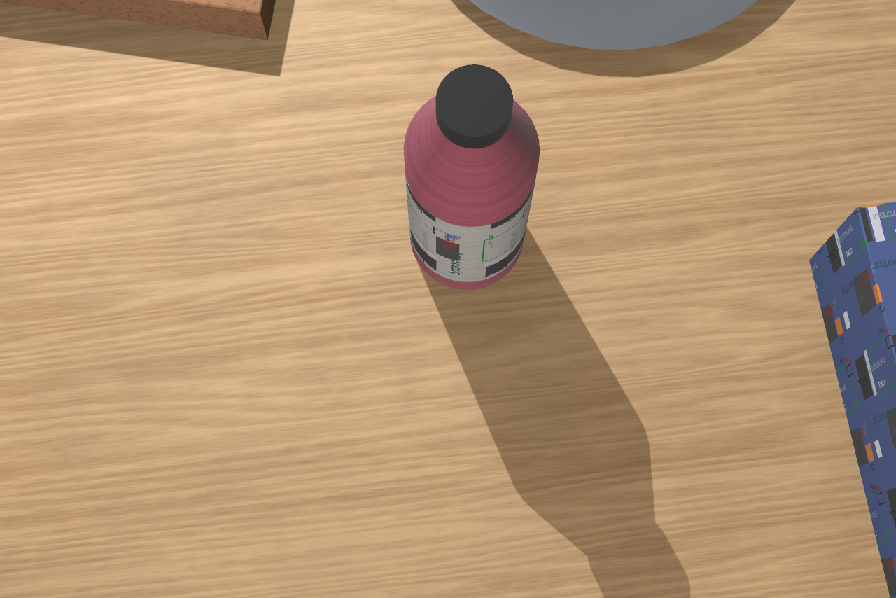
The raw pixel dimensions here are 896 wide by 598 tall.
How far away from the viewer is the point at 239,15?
712 millimetres

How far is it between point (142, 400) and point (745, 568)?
0.303 metres

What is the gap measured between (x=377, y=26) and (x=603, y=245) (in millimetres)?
167

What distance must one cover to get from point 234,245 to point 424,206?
14.5 centimetres

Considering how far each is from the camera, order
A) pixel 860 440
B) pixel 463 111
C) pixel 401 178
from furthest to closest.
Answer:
1. pixel 401 178
2. pixel 860 440
3. pixel 463 111

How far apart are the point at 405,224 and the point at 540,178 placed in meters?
0.073

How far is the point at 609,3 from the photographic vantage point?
0.732m

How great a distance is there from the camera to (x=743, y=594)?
2.188 ft

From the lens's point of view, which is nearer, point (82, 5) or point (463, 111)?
point (463, 111)

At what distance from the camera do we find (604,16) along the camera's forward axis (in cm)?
72.9

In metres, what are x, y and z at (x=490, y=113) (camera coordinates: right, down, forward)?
(0.016, -0.071, 0.540)

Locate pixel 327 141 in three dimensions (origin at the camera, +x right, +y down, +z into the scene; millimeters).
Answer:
(-62, -81, 724)

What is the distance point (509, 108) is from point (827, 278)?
0.736ft

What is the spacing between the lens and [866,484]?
0.674m

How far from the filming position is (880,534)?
0.666m

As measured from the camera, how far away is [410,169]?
1.930 ft

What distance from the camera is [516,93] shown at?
2.397 ft

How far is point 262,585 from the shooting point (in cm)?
66.7

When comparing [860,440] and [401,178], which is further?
[401,178]

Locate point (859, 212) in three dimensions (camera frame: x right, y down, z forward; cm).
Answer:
(18.3, -3.8, 62.5)

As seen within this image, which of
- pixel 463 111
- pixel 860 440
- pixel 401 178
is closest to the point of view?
pixel 463 111

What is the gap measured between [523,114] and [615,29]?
0.530ft
